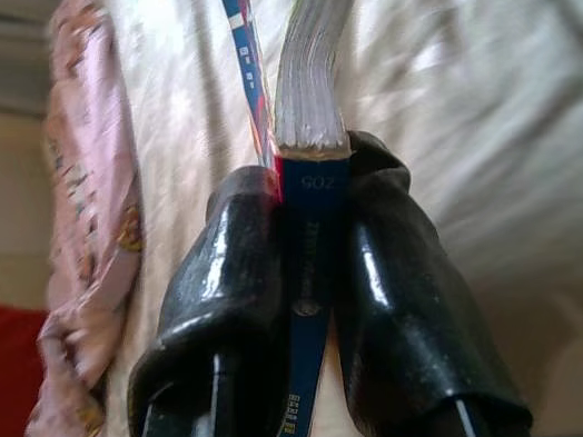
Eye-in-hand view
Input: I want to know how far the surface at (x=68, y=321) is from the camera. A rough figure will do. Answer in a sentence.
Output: It's roughly 78 centimeters from the lens.
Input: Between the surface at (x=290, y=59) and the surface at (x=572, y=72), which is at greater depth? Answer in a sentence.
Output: That would be the surface at (x=572, y=72).
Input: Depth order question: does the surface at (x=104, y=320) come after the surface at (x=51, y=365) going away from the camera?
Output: no
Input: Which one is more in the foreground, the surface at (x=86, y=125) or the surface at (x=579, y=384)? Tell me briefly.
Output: the surface at (x=579, y=384)
